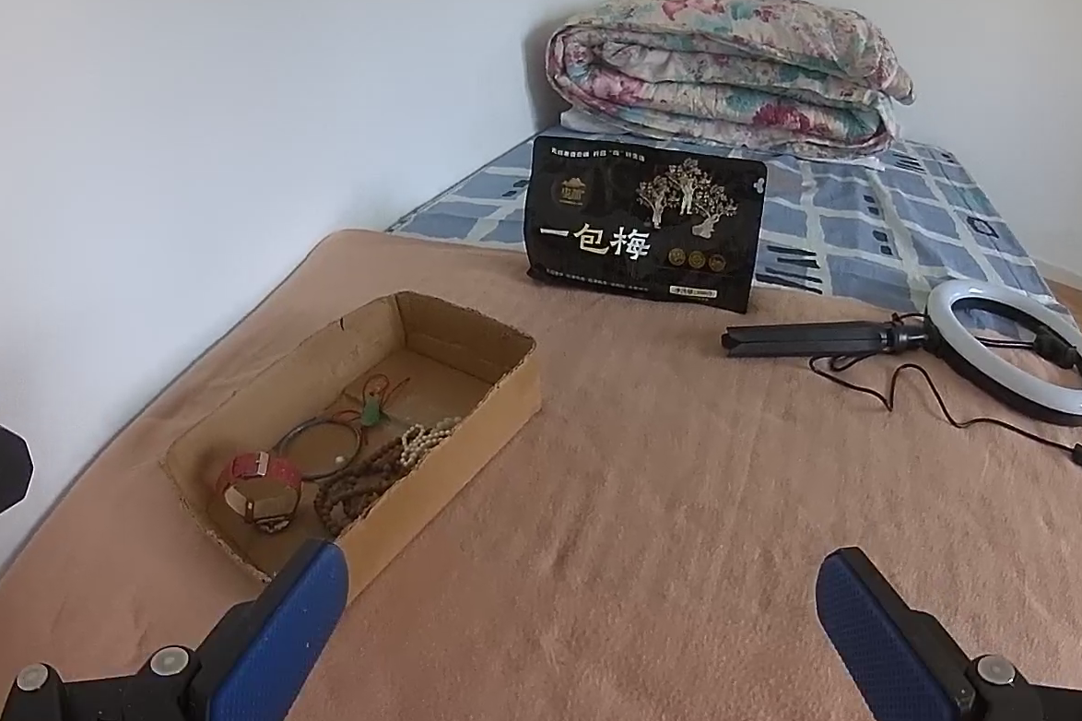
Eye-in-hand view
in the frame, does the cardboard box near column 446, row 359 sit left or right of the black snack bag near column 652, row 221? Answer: Left.
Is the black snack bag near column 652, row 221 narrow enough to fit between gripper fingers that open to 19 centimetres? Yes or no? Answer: Yes.
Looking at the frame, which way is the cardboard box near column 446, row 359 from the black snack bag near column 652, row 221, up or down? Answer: Down.
